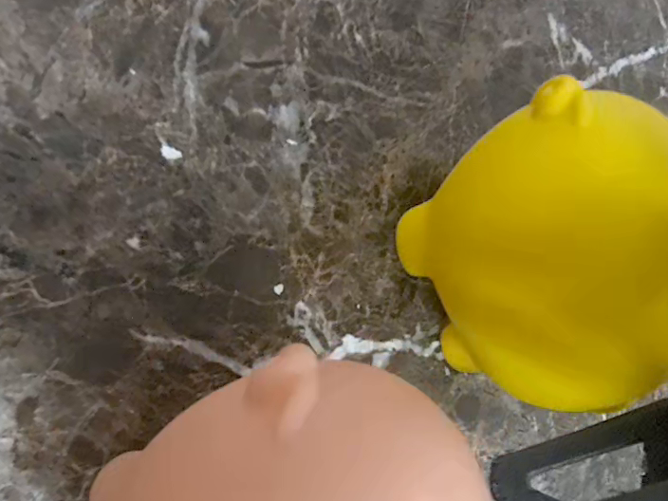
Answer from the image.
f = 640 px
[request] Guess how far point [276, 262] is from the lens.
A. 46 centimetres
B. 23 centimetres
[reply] B
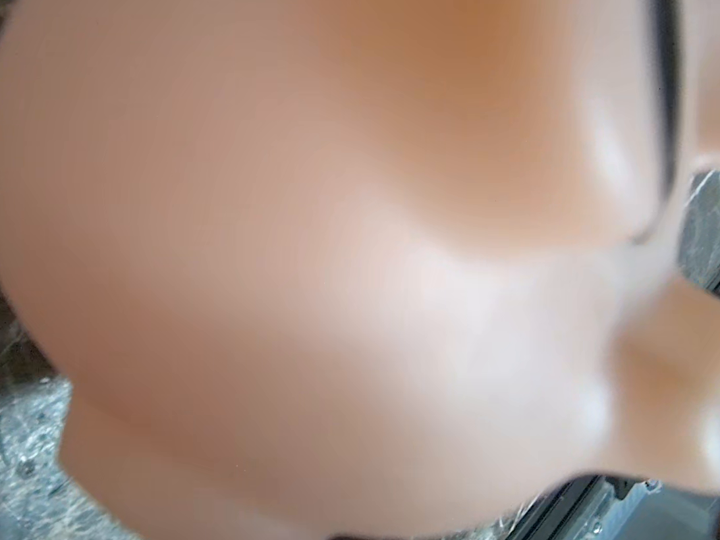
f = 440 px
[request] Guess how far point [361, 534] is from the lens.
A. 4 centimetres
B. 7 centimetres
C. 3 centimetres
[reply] B
